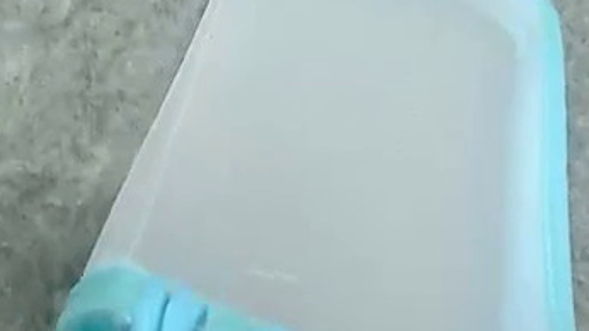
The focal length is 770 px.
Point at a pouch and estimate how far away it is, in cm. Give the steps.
Location: (380, 209)
Edge pixels: (167, 95), (570, 277)
Size in the image = √((570 - 167)² + (277 - 95)²) = 442 px
True size ≈ 15.7 cm
Distance from the camera = focal length × true size / size in the image = 770 × 15.7 / 442 = 27.4 cm
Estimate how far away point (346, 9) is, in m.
0.29
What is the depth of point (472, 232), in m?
0.28
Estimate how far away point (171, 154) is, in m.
0.27
